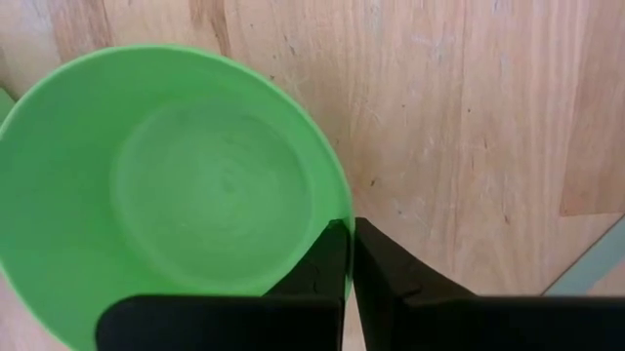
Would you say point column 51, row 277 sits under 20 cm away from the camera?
yes
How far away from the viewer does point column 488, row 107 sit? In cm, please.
Point column 488, row 107 sits about 12.6 cm away.
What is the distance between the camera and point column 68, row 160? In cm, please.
Maybe 11.9 cm.
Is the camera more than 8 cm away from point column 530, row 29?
yes
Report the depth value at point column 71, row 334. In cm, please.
Close to 11.2 cm.
